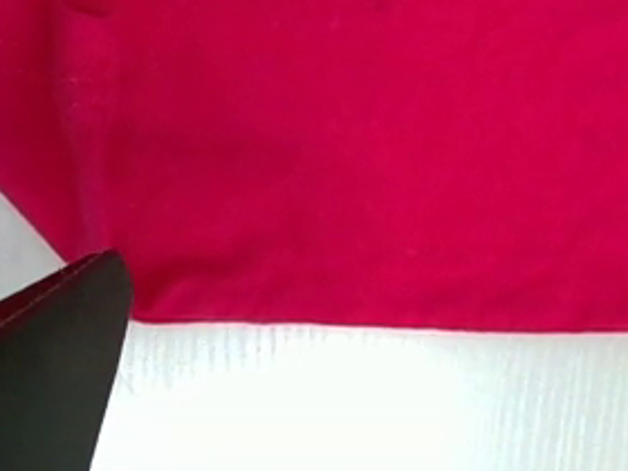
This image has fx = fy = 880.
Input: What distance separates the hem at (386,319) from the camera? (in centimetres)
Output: 27.3 centimetres
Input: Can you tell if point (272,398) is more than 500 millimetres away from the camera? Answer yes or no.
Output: No
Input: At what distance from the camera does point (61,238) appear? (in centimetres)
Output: 23.9 centimetres
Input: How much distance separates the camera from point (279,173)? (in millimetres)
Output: 254 millimetres
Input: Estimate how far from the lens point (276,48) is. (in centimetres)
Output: 24.7 centimetres
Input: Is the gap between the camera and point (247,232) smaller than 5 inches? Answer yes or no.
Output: No
